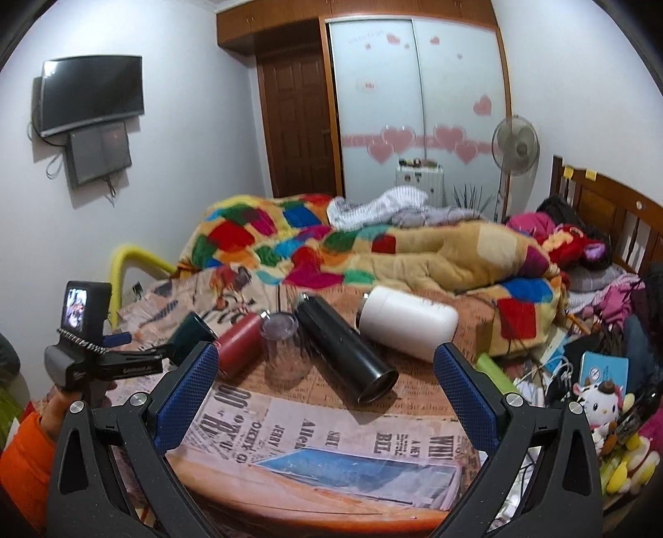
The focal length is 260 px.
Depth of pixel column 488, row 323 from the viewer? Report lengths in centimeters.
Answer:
That's 47.1cm.
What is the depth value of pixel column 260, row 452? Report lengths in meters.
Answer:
It's roughly 0.253m from the lens.
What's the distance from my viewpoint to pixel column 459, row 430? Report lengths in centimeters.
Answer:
About 23.8cm.
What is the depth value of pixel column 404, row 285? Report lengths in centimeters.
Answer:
It's roughly 66.4cm from the lens.
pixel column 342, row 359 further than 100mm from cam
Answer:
yes
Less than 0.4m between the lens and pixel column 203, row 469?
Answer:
yes
